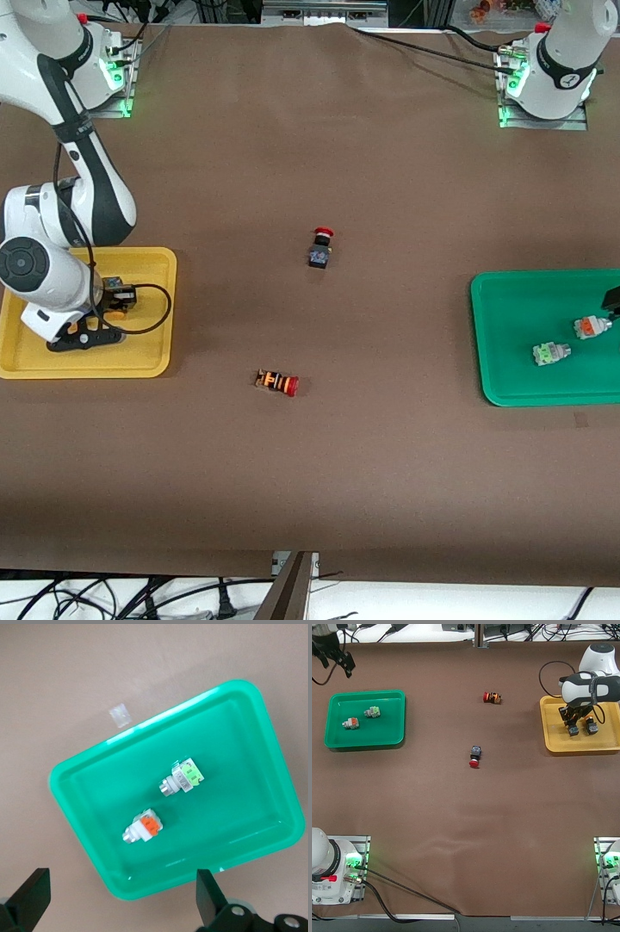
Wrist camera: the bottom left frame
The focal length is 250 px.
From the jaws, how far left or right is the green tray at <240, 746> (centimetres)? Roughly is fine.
16 cm right
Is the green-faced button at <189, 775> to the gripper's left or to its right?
right
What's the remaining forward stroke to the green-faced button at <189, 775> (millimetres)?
around 199 mm
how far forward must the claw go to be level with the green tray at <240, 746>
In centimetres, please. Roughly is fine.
around 22 cm
